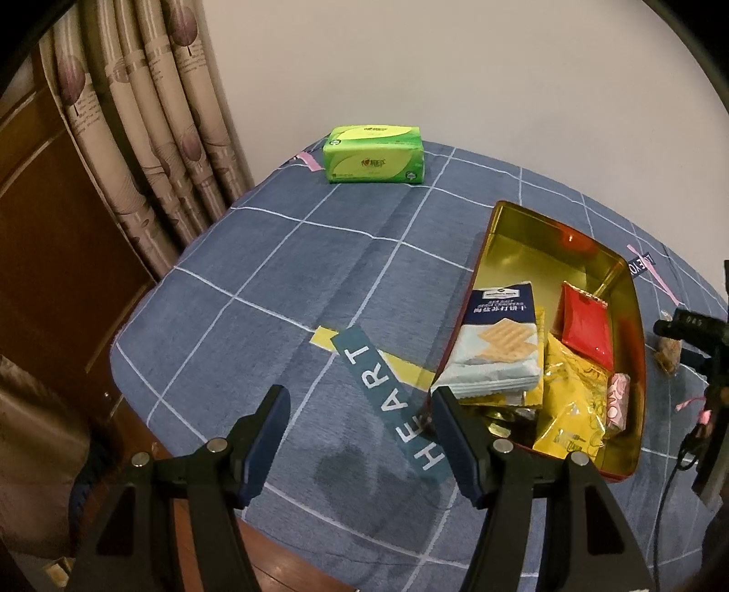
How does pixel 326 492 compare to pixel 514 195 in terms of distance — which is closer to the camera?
pixel 326 492

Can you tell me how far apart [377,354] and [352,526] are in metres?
0.130

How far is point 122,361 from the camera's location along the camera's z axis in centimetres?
22.1

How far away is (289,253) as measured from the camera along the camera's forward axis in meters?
0.286

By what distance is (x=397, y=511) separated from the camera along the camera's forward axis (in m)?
0.149

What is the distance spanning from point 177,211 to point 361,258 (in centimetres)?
61.1

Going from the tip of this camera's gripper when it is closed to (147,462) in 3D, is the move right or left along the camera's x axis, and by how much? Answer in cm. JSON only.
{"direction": "left", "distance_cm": 6.3}

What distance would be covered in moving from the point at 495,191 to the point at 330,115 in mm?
386

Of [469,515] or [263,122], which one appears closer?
[469,515]

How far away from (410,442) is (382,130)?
1.231 ft

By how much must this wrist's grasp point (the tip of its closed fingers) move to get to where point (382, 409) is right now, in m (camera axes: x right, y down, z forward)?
(0.017, 0.033, 0.060)

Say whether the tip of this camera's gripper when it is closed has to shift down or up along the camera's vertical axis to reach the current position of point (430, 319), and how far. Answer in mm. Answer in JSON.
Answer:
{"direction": "up", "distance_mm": 30}

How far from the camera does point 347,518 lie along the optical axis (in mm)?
148

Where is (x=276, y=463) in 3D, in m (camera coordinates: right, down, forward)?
(-0.058, 0.104, 0.170)

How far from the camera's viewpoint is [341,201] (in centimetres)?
33.5

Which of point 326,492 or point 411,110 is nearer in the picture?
point 326,492

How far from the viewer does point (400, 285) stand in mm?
250

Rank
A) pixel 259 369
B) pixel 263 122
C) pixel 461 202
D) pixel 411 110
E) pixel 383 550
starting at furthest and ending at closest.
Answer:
pixel 263 122 > pixel 411 110 > pixel 461 202 > pixel 259 369 > pixel 383 550

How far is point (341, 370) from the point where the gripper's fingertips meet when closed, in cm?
7.9

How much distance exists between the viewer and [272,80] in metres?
0.451

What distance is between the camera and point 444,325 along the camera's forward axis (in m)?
0.225

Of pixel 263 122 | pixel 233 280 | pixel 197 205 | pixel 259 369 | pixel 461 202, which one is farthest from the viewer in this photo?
pixel 197 205

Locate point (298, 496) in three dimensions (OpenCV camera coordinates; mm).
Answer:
(-41, 123, 156)

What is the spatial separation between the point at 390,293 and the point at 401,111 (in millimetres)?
403

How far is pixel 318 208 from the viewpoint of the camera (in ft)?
1.083

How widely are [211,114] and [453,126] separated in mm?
603

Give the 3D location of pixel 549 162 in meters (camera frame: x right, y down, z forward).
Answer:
(0.330, -0.264, 0.350)
